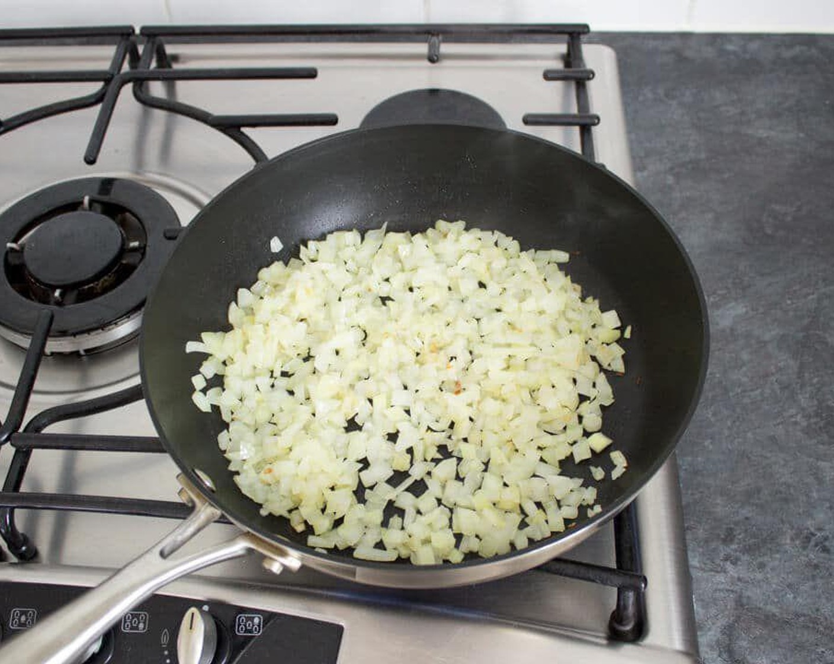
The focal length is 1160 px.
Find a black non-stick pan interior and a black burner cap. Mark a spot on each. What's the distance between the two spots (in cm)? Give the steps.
Black non-stick pan interior: at (416, 200), depth ≈ 63.4 cm
Black burner cap: at (433, 109), depth ≈ 64.9 cm
Gap in the image plane ≈ 5.3 cm
Depth gap = 64.9 - 63.4 = 1.5 cm
Total distance = sqrt(gap in the image plane^2 + depth gap^2) = sqrt(5.3^2 + 1.5^2) = 5.5 cm
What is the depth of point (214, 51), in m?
0.706
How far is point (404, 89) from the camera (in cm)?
67.9
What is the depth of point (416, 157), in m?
0.617
